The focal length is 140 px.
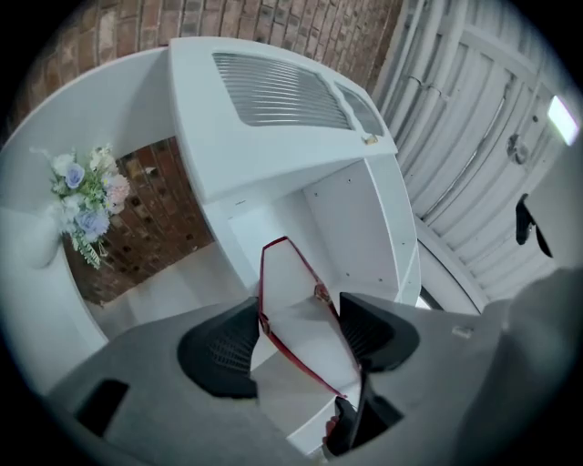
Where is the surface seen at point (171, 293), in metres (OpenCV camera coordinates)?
(-0.677, 0.349, 0.576)

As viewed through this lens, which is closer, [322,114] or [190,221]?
[322,114]

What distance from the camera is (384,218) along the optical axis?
1.009ft

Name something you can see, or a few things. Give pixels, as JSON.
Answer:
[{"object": "book", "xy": [301, 331]}]

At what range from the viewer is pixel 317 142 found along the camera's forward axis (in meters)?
0.176

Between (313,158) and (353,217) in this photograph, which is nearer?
(313,158)

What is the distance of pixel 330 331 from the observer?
8.2 centimetres

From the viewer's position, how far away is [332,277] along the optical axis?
53.1 centimetres

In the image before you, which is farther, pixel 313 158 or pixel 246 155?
pixel 313 158

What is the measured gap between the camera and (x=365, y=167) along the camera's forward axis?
11.18 inches

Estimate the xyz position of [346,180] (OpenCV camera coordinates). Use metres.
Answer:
(0.141, -0.134, 0.341)

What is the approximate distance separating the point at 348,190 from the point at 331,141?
18.7 centimetres

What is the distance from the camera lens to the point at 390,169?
48.5 centimetres

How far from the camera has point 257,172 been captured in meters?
0.129

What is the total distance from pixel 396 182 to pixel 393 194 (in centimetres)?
5.5

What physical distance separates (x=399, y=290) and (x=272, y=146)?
39.7cm

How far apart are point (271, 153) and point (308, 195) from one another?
1.169 ft

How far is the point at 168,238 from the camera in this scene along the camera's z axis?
533 mm
